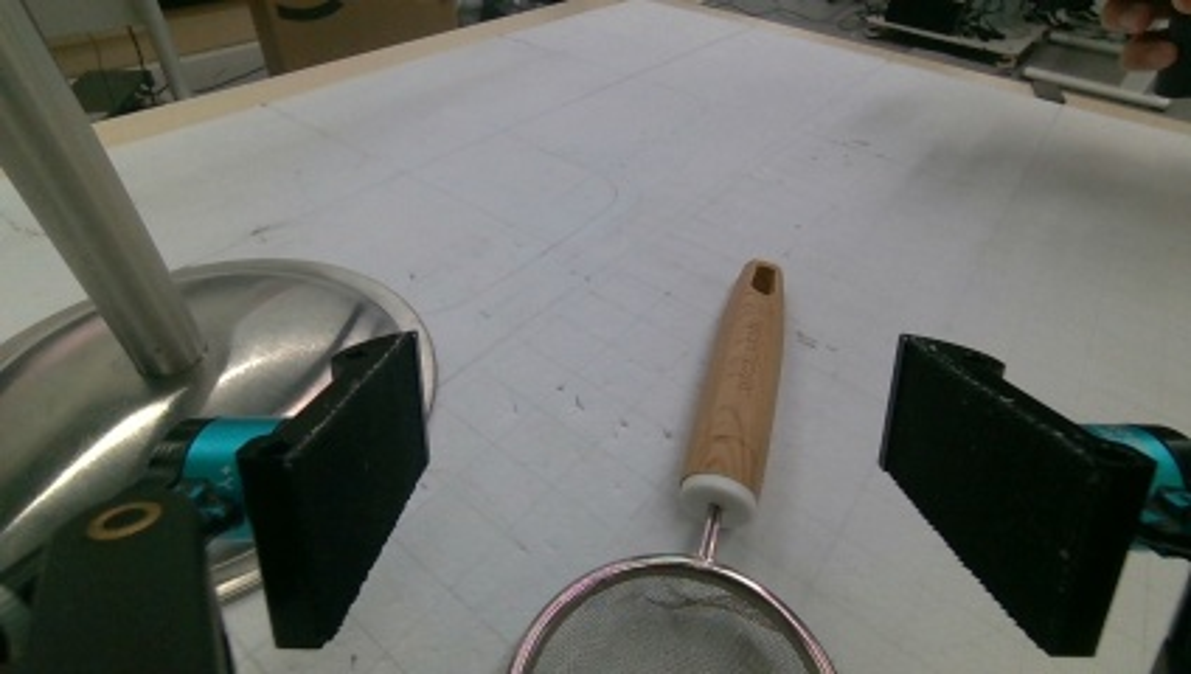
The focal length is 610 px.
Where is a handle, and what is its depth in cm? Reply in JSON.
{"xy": [737, 400], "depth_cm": 17.9}
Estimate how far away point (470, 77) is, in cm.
41.8
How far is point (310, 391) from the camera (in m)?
0.188
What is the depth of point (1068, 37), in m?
2.900
